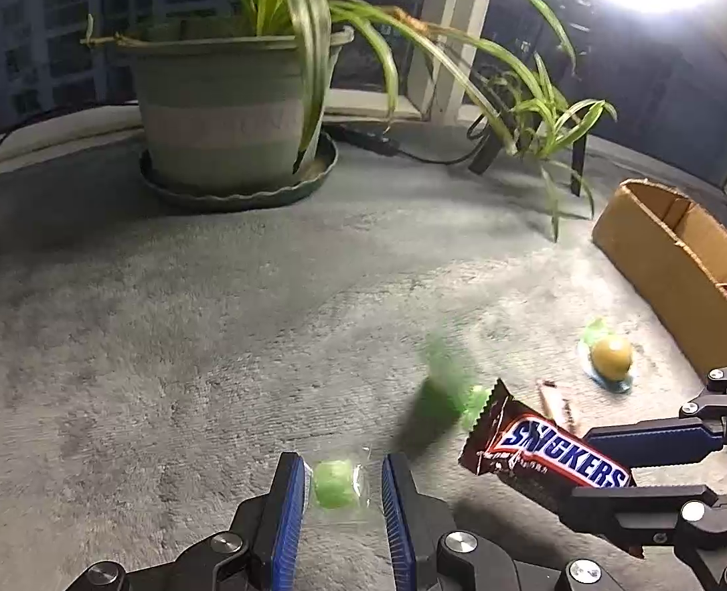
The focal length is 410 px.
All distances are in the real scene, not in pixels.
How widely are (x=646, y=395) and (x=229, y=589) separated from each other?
9.82 inches

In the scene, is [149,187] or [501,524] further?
[149,187]

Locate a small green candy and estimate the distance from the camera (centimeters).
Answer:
[334, 483], 11.4 centimeters

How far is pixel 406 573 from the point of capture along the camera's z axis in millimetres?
69

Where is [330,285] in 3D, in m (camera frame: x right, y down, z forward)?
(-0.018, -0.006, 0.221)

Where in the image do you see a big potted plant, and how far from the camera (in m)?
[231,108], 0.210 m

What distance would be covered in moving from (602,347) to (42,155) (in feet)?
1.630

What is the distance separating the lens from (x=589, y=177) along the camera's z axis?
1.476ft

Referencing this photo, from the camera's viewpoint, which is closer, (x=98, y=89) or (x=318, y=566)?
(x=318, y=566)

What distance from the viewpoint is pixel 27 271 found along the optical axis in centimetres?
19.5

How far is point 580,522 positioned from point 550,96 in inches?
11.94

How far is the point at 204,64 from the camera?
0.184 meters

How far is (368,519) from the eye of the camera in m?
0.135

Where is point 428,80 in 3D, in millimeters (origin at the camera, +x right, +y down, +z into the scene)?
(73, -242, 411)

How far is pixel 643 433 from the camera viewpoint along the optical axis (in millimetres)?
122

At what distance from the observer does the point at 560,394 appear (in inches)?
7.62

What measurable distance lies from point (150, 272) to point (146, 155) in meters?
0.124

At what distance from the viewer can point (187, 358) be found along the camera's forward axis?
172 mm

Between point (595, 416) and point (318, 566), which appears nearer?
point (318, 566)
